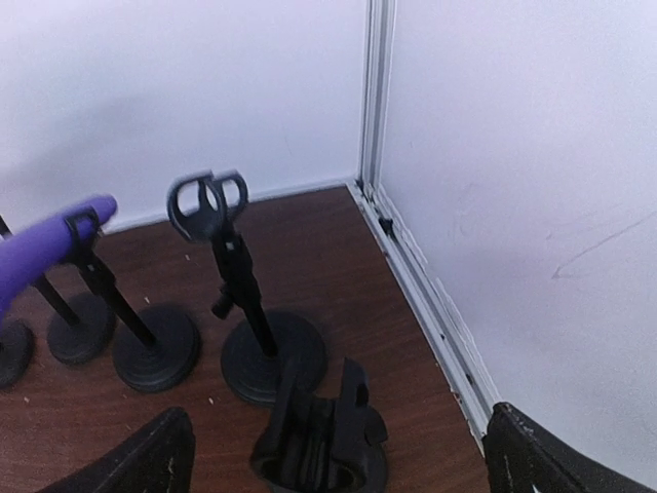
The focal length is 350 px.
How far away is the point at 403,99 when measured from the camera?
46.0cm

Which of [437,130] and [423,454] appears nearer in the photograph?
[423,454]

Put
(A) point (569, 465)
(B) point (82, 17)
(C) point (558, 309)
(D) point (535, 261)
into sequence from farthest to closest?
1. (B) point (82, 17)
2. (D) point (535, 261)
3. (C) point (558, 309)
4. (A) point (569, 465)

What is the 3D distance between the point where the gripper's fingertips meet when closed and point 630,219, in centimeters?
22.8

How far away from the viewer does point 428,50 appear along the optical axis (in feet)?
1.201

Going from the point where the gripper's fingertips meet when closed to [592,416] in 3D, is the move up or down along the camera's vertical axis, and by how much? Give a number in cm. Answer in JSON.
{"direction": "down", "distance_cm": 9.5}

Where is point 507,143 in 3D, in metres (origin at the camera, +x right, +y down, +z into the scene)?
(0.161, -0.093, 0.286)

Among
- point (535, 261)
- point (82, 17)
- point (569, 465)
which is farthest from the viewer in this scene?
point (82, 17)

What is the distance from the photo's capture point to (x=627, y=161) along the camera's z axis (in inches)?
6.64

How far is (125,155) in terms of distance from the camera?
0.465m

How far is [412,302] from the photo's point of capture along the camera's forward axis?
1.403ft

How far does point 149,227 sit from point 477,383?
536 mm

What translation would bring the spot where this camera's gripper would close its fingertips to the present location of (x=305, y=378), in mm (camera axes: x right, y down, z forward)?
(-30, 82, 243)

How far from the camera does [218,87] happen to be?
0.446m

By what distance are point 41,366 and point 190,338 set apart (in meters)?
0.234

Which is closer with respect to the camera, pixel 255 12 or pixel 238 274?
pixel 238 274

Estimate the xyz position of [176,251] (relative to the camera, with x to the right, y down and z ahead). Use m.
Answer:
(-0.232, 0.011, 0.479)

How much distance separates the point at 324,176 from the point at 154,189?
0.971ft

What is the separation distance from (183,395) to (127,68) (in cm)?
42.7

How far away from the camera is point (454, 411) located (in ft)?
1.056

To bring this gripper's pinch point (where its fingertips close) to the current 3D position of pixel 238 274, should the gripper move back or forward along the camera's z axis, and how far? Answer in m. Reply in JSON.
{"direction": "forward", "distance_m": 0.154}

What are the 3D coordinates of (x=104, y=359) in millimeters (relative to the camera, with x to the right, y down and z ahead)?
(-282, 143, 348)

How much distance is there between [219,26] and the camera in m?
0.386

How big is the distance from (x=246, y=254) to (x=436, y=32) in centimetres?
32.1

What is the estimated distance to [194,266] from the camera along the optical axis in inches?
18.06

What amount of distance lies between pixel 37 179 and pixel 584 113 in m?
0.713

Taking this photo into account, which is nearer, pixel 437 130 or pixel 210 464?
pixel 210 464
